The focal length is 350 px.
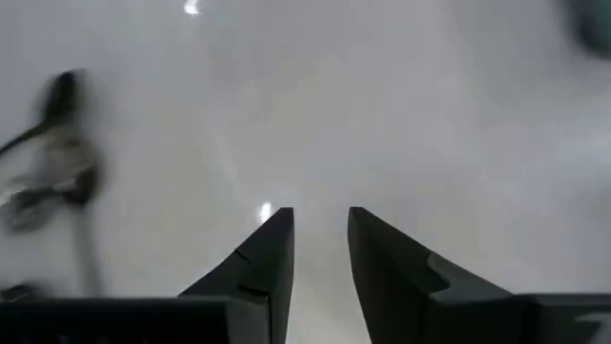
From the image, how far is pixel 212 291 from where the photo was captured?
0.06m

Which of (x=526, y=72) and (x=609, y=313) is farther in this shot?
(x=526, y=72)

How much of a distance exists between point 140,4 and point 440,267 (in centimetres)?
27.6

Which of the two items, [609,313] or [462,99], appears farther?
[462,99]

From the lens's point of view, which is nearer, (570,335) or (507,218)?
(570,335)

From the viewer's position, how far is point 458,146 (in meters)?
0.22

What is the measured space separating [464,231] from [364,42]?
0.14 metres

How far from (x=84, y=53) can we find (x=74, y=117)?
4.9cm

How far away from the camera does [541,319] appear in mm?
39

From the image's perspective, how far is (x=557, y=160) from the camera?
0.22 meters

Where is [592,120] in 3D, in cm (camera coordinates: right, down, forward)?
(17.6, -3.2, 21.8)

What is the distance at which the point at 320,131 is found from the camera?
23.1cm

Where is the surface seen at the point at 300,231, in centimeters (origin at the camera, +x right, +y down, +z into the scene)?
(-0.4, 3.7, 22.3)

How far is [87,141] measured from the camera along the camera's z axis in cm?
24.3

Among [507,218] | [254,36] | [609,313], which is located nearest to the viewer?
[609,313]

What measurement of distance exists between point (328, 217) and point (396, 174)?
0.05 m

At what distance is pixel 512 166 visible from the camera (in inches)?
8.60

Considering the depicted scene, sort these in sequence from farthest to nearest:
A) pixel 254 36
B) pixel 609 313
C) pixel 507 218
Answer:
pixel 254 36
pixel 507 218
pixel 609 313

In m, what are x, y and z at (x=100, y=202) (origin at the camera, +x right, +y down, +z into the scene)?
(-0.140, 0.021, 0.236)

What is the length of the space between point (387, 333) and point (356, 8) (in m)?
0.22

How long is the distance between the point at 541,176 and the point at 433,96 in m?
0.08

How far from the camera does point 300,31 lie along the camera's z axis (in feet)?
0.79

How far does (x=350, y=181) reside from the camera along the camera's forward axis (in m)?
0.23
